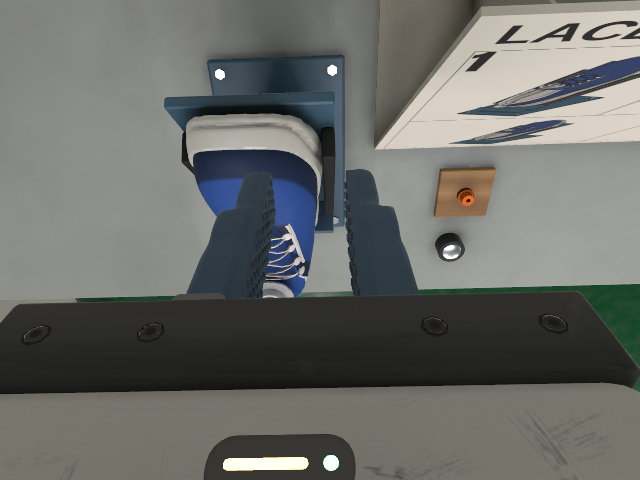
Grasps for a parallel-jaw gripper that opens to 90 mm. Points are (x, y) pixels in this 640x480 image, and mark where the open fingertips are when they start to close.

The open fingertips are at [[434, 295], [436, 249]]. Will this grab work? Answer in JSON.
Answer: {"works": false, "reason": "finger_hits_object"}

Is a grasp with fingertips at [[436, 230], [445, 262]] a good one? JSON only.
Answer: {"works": true}

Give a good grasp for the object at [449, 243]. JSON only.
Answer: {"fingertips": [[427, 253], [469, 236]]}

